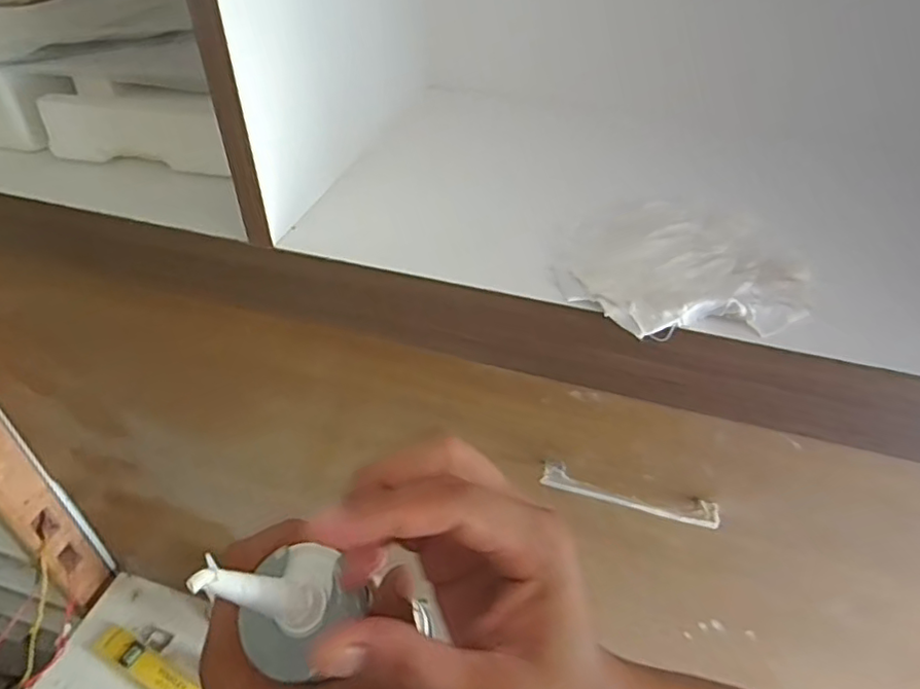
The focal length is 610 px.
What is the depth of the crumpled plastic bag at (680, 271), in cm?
47.2
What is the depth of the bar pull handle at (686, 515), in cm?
67.0
